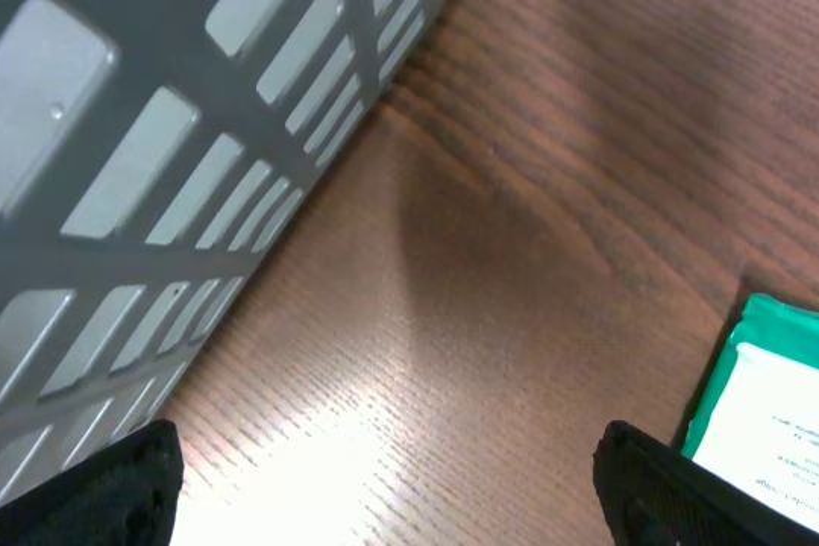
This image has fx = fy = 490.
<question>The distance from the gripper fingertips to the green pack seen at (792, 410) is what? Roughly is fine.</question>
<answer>18 centimetres</answer>
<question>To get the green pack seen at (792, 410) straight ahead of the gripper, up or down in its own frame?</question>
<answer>down</answer>
